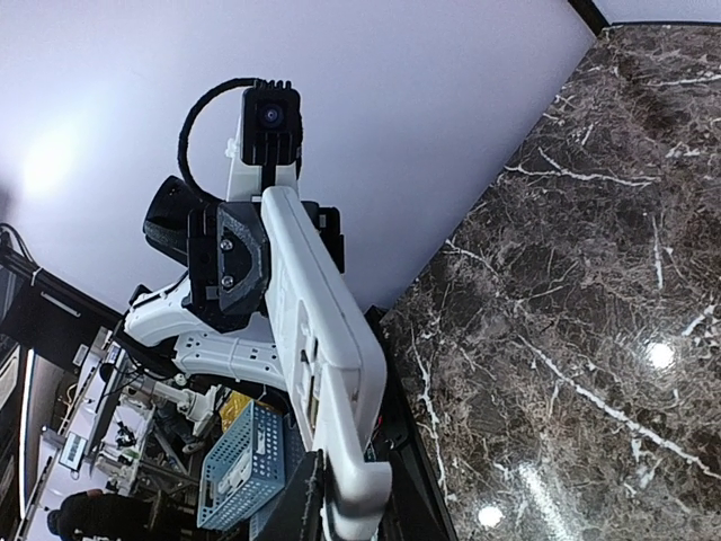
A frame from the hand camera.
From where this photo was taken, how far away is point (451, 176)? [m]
around 0.637 m
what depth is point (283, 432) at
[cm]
around 76.5 cm
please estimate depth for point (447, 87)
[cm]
around 57.0 cm
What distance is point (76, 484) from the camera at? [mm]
around 2268 mm
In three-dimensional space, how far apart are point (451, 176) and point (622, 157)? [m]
around 0.304 m
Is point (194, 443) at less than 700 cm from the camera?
yes
